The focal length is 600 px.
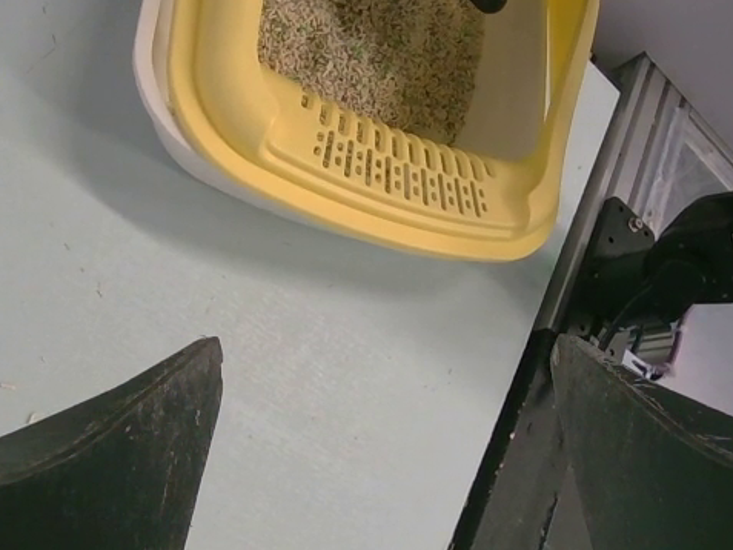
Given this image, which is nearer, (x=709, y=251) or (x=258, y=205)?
(x=258, y=205)

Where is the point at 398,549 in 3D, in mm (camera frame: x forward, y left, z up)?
(397, -22, -181)

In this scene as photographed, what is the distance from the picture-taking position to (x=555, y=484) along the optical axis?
467mm

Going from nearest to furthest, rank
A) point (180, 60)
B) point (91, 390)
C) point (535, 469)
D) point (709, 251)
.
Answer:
point (180, 60), point (91, 390), point (709, 251), point (535, 469)

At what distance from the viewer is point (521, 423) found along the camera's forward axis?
18.28 inches

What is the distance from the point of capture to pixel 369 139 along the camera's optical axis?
341 millimetres

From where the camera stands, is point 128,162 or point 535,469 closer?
point 128,162

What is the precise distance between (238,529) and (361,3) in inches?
14.64

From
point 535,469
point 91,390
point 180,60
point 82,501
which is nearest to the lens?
point 82,501

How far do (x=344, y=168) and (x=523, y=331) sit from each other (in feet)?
0.78

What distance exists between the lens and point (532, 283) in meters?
0.50

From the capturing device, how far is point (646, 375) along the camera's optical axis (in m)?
0.54

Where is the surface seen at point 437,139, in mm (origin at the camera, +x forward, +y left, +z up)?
(483, -57, 110)

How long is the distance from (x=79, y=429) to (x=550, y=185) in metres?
0.36

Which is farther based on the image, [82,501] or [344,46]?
[344,46]

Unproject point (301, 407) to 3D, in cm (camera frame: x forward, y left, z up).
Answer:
(38.5, 4.1, -8.4)

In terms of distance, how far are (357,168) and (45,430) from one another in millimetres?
256

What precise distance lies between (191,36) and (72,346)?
17.7 centimetres

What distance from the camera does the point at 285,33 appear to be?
410 mm

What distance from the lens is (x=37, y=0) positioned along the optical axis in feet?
1.18

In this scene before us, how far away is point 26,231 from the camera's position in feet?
1.09

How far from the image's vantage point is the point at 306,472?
0.38m

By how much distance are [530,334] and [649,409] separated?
421 millimetres
